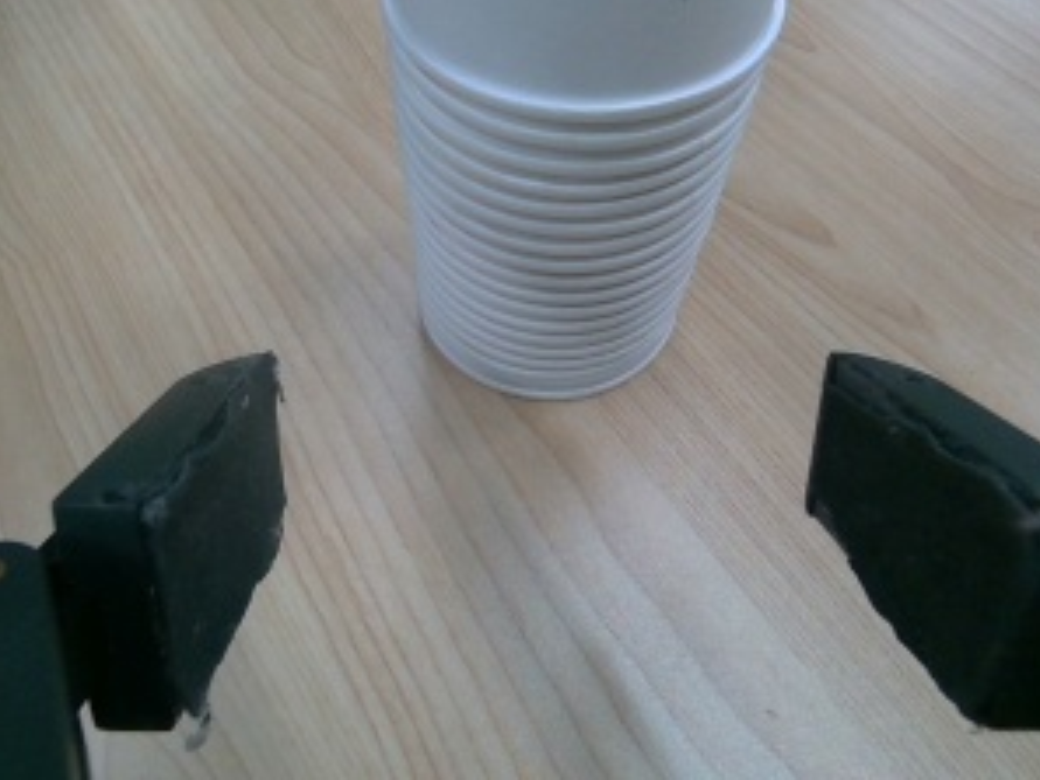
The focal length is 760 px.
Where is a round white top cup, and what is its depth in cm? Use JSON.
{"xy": [586, 22], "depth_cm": 11.1}
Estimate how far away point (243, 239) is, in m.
0.229
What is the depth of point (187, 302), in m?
0.217
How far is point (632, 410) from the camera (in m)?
0.198
